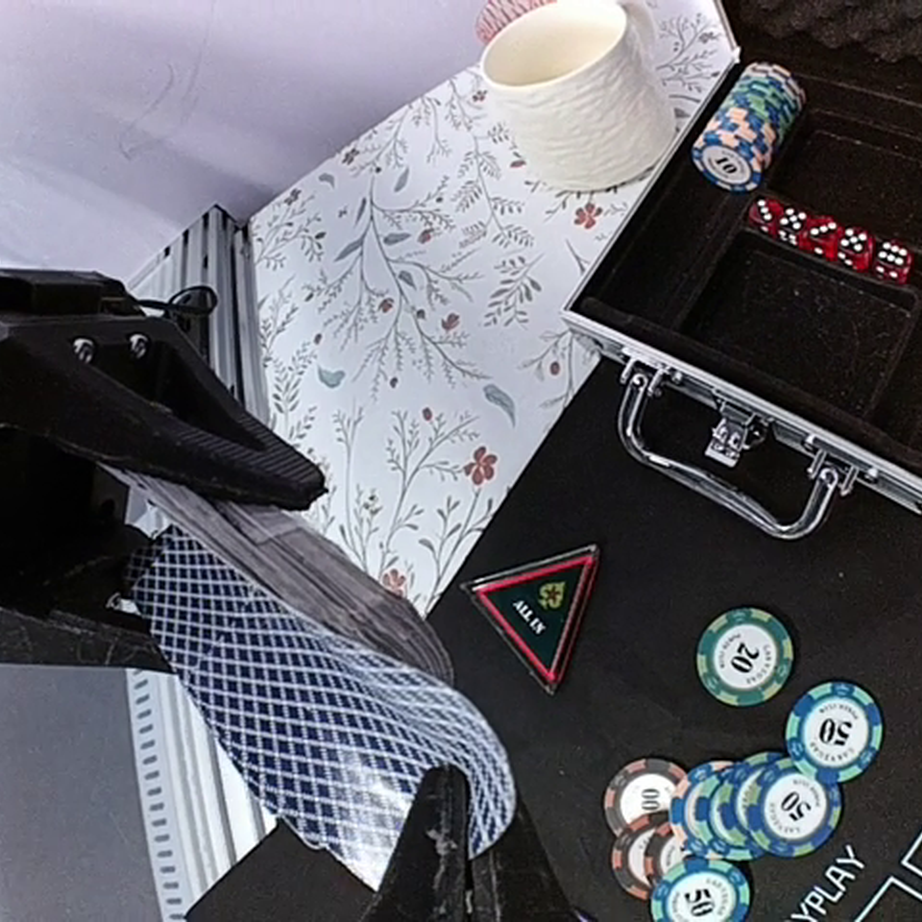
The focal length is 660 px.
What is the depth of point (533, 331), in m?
0.355
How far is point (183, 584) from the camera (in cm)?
14.1
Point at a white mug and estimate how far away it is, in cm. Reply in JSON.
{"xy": [579, 97], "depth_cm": 30.4}
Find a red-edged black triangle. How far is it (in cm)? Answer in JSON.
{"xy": [531, 604], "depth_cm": 29.4}
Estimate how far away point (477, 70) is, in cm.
48.0
